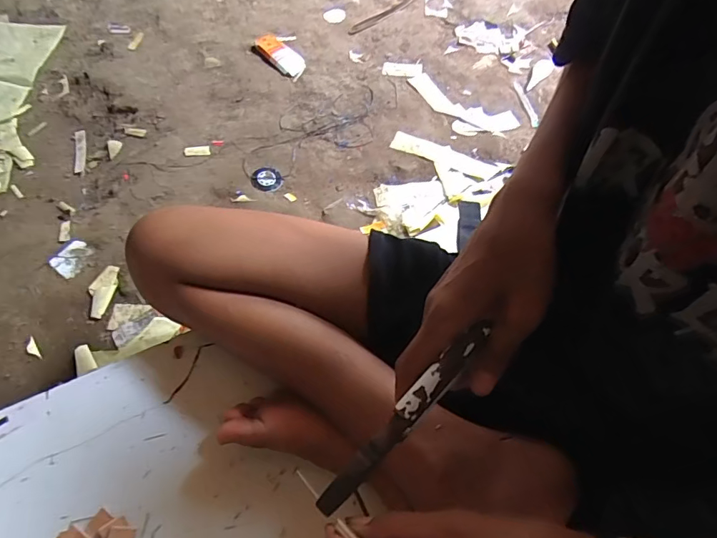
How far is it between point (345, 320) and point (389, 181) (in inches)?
16.38

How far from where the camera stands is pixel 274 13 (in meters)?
1.046

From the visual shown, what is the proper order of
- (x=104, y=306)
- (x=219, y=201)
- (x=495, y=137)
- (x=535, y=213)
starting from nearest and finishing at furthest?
(x=535, y=213) → (x=104, y=306) → (x=219, y=201) → (x=495, y=137)

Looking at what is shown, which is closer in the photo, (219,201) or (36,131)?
(219,201)

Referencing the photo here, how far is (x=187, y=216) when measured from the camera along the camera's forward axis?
47.3 centimetres

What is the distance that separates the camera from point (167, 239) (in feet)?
1.523

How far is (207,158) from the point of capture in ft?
2.696

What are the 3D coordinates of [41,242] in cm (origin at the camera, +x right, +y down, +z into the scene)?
(-53.6, -4.4, 75.1)

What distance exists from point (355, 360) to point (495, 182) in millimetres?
499

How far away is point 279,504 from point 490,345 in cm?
28.8

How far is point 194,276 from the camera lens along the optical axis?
465 millimetres

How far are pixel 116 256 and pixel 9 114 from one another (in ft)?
1.716

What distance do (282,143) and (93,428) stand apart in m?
0.556

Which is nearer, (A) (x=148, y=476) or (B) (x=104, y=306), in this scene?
(A) (x=148, y=476)

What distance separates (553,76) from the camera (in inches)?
37.00

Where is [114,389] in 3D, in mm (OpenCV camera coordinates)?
(-275, 136, 504)

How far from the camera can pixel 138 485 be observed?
1.494 ft

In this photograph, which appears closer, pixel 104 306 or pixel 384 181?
pixel 104 306

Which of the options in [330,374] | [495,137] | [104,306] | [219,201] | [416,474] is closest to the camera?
[416,474]

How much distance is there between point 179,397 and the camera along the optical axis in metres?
0.505

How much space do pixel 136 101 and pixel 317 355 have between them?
0.742m

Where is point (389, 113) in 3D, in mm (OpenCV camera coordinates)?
(58, -302, 897)

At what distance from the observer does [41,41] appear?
1.058 metres
